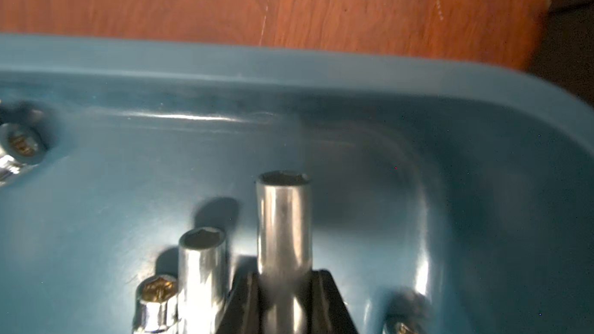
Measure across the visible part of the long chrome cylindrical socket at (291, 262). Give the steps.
True size ≈ 1.6 cm
Edge pixels: (257, 263), (312, 262)
Size in pixels = √((312 − 257)² + (263 − 262)²) = 55 px
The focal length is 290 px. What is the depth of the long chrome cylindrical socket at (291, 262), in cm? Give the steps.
Distance from the camera = focal length × true size / size in pixels = 290 × 1.6 / 55 = 8.4 cm
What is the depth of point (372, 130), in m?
0.110
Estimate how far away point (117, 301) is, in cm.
11.8
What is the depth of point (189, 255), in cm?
10.1
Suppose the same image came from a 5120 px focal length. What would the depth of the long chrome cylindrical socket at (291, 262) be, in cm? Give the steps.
Distance from the camera = focal length × true size / size in pixels = 5120 × 1.6 / 55 = 148.9 cm
